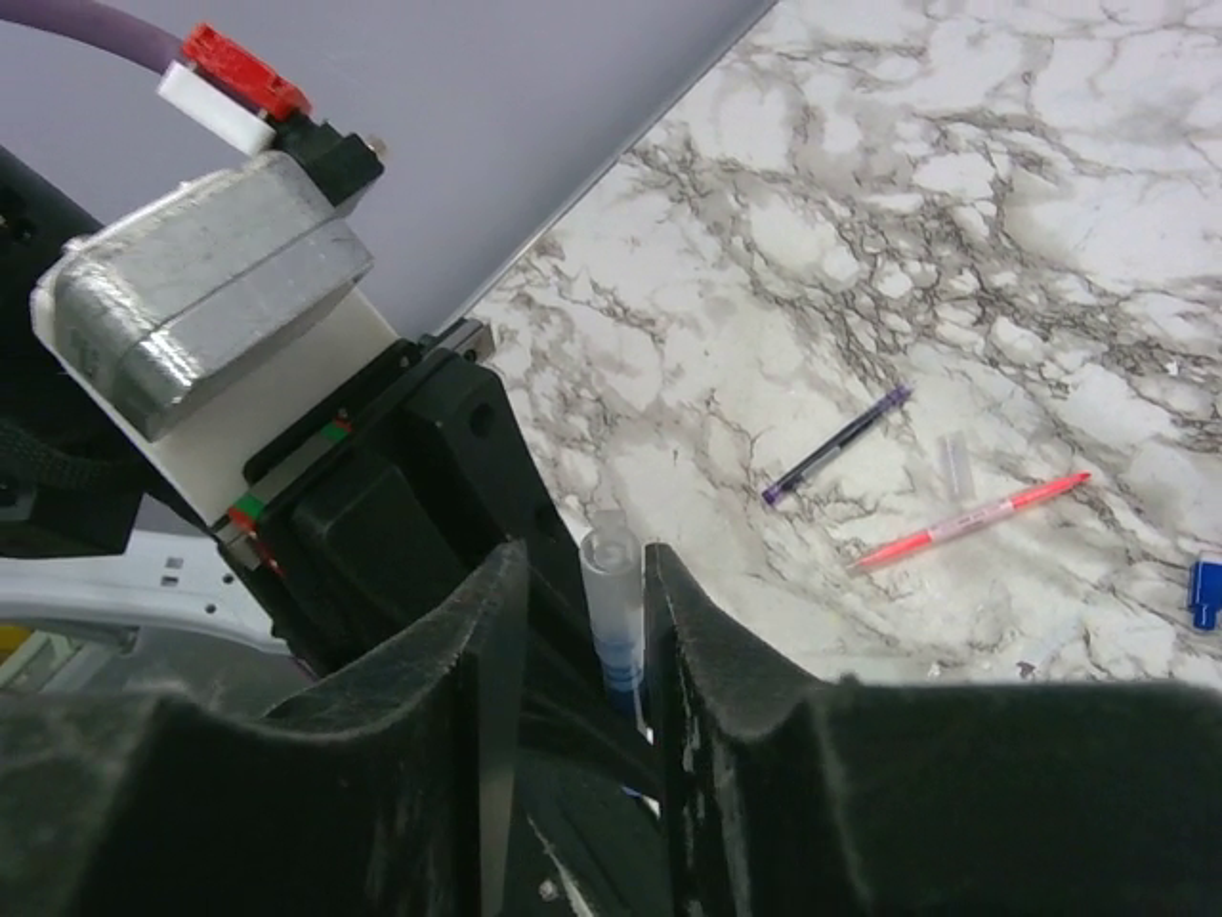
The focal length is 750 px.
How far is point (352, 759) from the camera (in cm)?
5.1
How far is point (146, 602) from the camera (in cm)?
40.1
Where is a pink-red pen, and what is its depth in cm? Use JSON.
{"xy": [976, 520], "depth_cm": 43.2}
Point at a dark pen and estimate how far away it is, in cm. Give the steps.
Position in the image: (835, 446)
Endpoints: (766, 501), (908, 388)
Size in the image = √((908 − 766)² + (501 − 388)²) = 181 px
True size ≈ 11.7 cm
Distance from the camera = focal length × true size ÷ size in the image = 750 × 11.7 ÷ 181 = 48.5 cm
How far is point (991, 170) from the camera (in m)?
0.526
